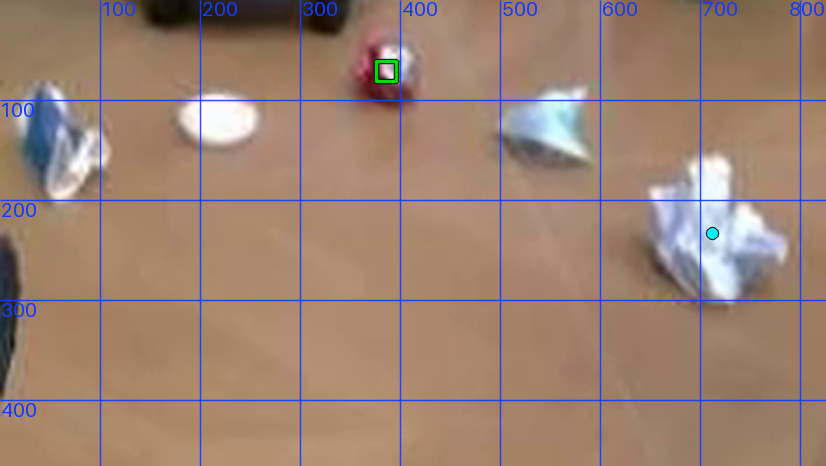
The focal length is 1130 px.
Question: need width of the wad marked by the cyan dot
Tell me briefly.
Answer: About 0.11 m across.

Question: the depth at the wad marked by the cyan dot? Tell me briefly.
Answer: The camera is 1.11 m from the wad marked by the cyan dot.

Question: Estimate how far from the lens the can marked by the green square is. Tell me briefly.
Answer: Approximately 1.37 m.

